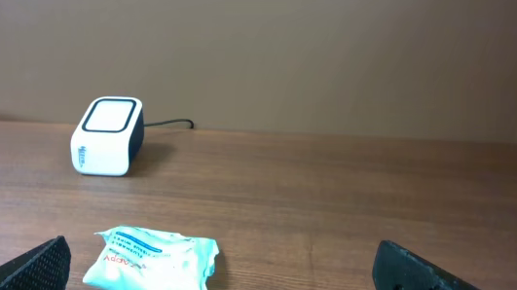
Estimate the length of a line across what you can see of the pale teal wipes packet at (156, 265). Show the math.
Physical span: about 10.4 cm
Opposite edges: (98, 257), (211, 274)
Span in the image = sqrt((211 - 98)^2 + (274 - 257)^2) = 114 px
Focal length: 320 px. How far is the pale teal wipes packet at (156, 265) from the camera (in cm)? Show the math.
Depth = focal length * physical span / span in the image = 320 * 10.4 / 114 = 29.2 cm
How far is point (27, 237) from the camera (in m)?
0.360
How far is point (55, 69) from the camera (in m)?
0.620
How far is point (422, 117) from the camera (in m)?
0.586
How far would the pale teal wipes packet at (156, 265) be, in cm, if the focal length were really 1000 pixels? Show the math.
Depth = focal length * physical span / span in the image = 1000 * 10.4 / 114 = 91.2 cm
